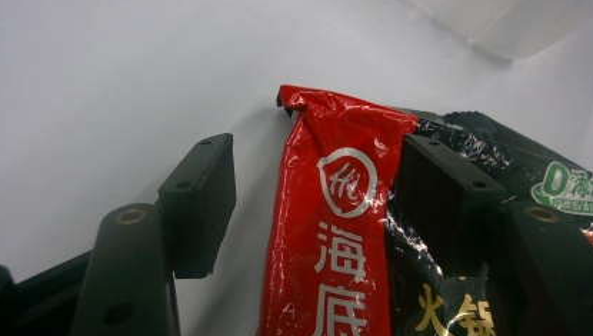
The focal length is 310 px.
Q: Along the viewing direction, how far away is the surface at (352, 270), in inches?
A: 4.0in
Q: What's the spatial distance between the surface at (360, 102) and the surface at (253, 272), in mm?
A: 74mm
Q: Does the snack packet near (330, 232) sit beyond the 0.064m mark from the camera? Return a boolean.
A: True
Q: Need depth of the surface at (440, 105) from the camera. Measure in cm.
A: 16.4cm
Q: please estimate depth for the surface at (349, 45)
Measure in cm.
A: 16.4cm
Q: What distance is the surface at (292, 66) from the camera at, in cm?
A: 15.2cm
